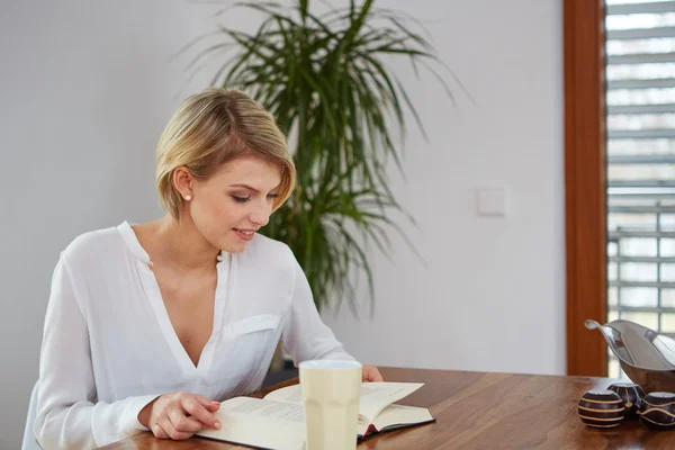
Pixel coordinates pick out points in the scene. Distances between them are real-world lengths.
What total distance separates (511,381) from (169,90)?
210 cm

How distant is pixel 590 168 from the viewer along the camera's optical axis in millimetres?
2846

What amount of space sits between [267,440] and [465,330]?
2.00 meters

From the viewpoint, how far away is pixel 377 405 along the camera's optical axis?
1238mm

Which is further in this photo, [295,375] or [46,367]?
[295,375]

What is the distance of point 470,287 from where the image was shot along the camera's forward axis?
9.89 feet

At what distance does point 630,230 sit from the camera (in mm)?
2877

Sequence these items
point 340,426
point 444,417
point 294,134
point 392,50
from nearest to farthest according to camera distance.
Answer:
point 340,426 → point 444,417 → point 392,50 → point 294,134

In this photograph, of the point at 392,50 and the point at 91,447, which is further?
the point at 392,50

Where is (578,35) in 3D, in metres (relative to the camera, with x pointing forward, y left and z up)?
(2.83, -0.85, 0.67)

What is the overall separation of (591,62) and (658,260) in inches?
29.2

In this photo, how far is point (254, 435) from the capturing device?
1.14 m

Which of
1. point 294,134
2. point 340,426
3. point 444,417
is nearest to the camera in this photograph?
point 340,426

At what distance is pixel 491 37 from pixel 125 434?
2.17 m

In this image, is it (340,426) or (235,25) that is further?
(235,25)

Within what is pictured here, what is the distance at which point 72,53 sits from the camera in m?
2.66

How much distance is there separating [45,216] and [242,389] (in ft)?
3.95

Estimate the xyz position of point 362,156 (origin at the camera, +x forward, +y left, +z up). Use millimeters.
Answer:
(2631, -83, 223)

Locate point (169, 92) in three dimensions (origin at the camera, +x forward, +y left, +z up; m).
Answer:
(3.17, 0.67, 0.52)

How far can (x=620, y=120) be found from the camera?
287 centimetres

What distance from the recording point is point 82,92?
2703mm

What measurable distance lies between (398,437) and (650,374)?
1.36 ft

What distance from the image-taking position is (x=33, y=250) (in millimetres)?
2520
